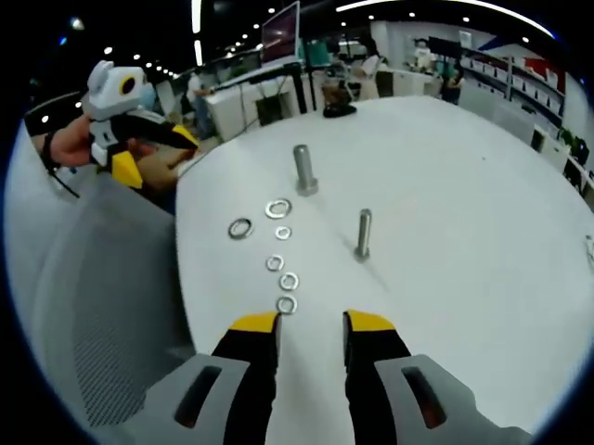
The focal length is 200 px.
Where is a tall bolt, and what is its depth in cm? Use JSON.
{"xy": [306, 183], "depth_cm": 25.7}
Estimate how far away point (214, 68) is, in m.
3.013
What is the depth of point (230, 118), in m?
1.756
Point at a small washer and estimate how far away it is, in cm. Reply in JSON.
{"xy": [283, 203], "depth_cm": 26.2}
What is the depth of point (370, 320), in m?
0.086
